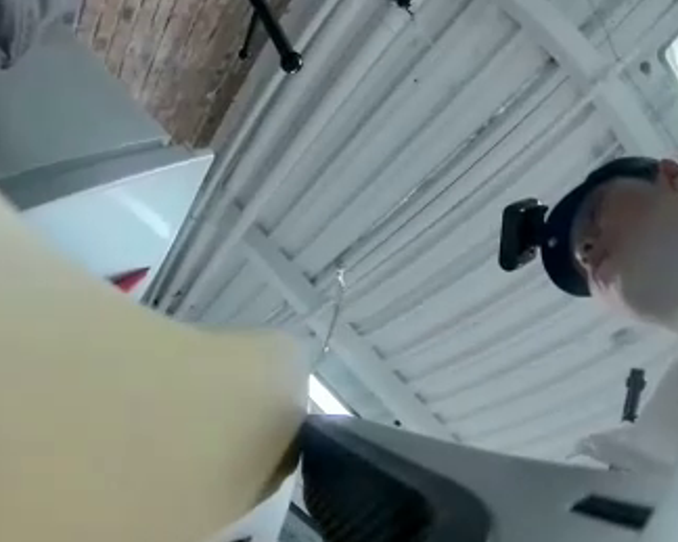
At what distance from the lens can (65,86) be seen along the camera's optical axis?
0.277 metres

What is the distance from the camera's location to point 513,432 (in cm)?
216.8

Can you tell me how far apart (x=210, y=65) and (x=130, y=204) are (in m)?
1.086

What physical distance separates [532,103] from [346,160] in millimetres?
975

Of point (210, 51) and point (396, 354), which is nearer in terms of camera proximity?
point (210, 51)

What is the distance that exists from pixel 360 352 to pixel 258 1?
2.123m

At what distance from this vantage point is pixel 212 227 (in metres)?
1.790

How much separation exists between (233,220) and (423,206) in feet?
3.468

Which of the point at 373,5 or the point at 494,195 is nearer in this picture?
the point at 373,5

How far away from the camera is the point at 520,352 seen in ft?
6.197

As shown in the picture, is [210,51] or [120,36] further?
[210,51]

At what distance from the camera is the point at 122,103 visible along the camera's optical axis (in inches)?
13.29

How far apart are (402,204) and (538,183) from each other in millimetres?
695

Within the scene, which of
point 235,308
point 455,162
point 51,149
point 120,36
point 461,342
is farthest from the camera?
point 235,308

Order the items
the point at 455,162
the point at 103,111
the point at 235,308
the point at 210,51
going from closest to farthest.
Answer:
the point at 103,111, the point at 210,51, the point at 455,162, the point at 235,308

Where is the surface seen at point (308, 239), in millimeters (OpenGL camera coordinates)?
(-194, 205, -2062)

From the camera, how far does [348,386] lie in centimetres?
252.8

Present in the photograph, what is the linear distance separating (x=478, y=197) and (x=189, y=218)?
1.647 metres

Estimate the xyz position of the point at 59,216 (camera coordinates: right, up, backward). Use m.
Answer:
(-0.257, 0.051, -0.220)

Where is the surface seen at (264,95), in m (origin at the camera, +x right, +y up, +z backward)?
(-0.303, 0.789, -1.270)

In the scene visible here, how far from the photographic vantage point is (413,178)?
167.4cm

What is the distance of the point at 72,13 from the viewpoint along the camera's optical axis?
1.475 ft

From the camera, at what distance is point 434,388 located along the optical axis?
2232 mm
